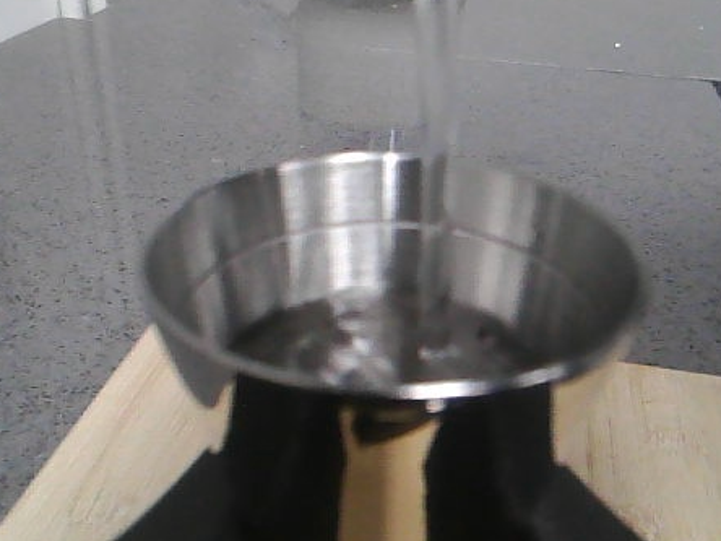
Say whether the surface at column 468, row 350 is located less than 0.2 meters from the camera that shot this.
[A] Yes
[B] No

[A] Yes

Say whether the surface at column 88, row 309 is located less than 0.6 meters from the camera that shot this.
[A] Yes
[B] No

[A] Yes

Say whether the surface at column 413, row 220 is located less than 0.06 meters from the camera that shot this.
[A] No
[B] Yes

[A] No

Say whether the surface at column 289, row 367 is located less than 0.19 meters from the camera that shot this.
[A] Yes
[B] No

[A] Yes

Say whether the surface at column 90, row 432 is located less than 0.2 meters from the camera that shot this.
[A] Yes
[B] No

[B] No

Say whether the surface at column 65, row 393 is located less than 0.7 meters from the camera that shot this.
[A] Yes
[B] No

[A] Yes

